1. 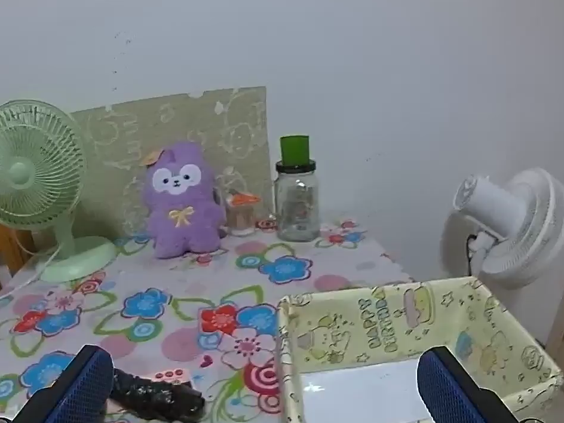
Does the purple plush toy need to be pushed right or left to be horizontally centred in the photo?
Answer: right
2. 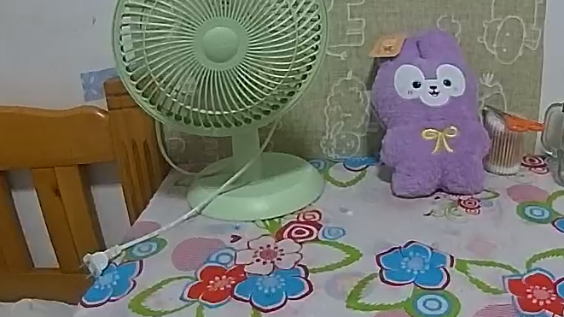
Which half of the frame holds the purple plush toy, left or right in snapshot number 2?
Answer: right
